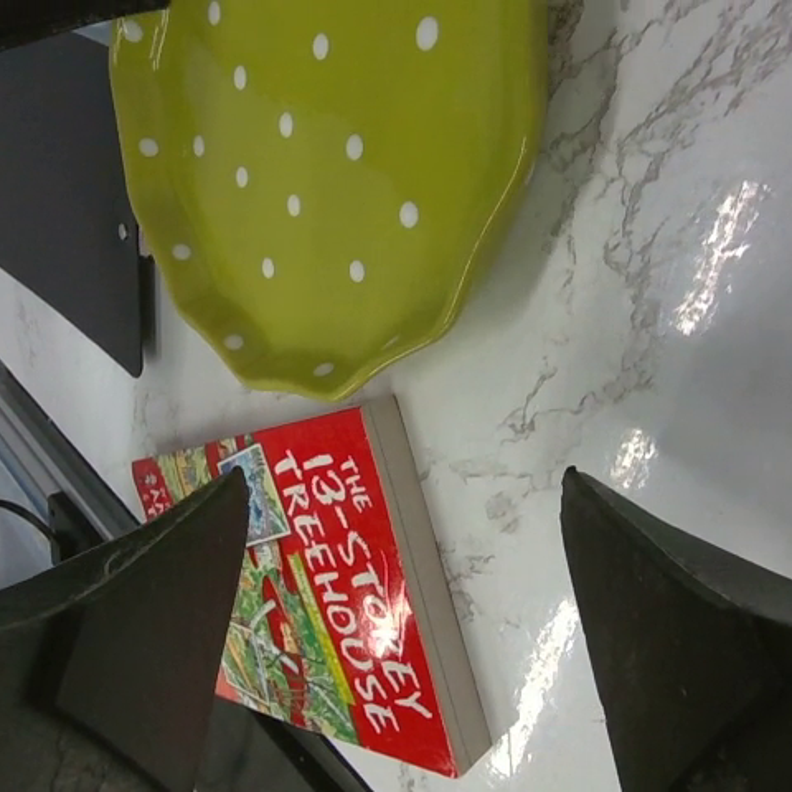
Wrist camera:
Is the separation between the red book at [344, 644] and the tool tip below 2.2 in?
A) Yes
B) No
B) No

Is the separation between the lime green plate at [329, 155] and the tool tip below 2 in?
A) Yes
B) No
B) No

